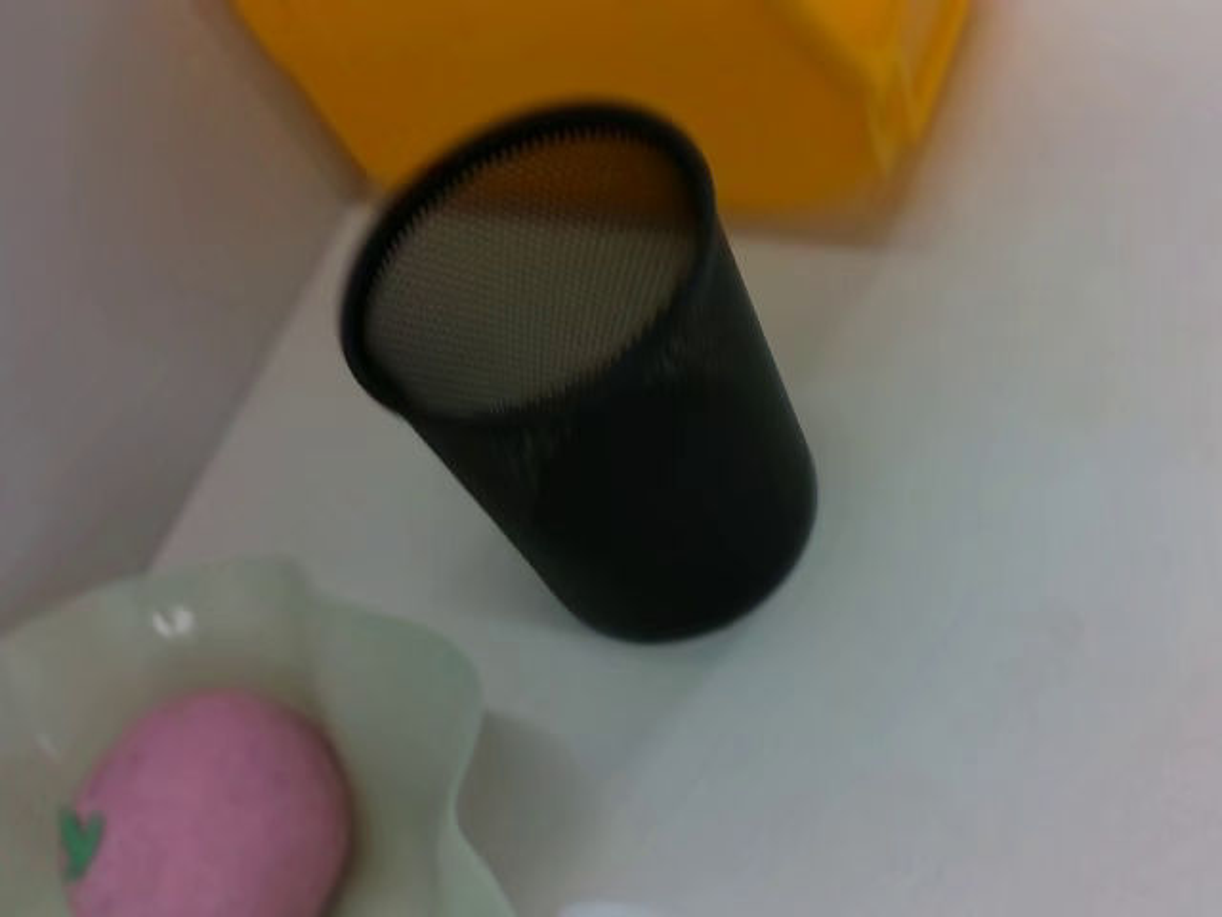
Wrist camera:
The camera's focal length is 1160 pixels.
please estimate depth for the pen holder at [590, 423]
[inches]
8.5 in
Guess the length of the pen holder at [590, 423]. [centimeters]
12.7 cm
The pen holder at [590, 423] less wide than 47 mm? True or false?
False
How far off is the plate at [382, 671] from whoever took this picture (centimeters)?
25.8 cm
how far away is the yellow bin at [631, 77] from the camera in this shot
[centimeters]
31.5 cm
